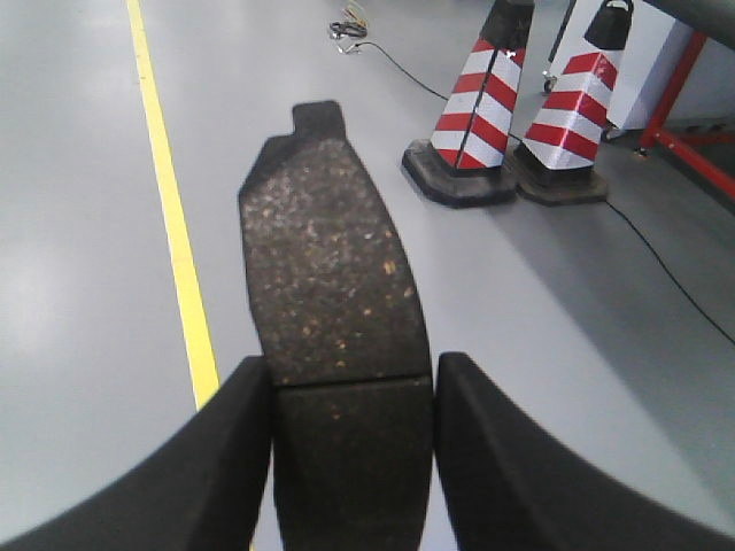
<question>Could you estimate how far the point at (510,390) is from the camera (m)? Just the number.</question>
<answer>1.35</answer>
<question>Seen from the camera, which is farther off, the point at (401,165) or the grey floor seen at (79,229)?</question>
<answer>point at (401,165)</answer>
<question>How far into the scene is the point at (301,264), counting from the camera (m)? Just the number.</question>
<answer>0.13</answer>
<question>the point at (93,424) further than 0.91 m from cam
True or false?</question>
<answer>true</answer>
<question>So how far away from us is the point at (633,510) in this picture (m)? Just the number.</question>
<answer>0.07</answer>
